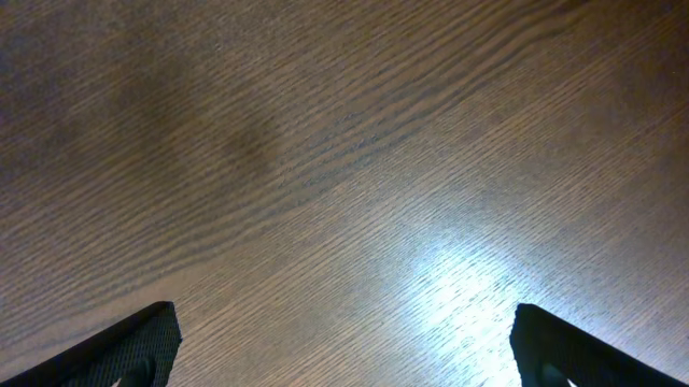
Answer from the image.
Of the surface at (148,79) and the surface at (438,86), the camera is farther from the surface at (438,86).
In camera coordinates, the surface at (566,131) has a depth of 8 in.
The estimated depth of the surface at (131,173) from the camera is 7 in.
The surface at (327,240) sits 7 in from the camera.
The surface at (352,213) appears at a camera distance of 7 in.
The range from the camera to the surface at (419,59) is 7 in.
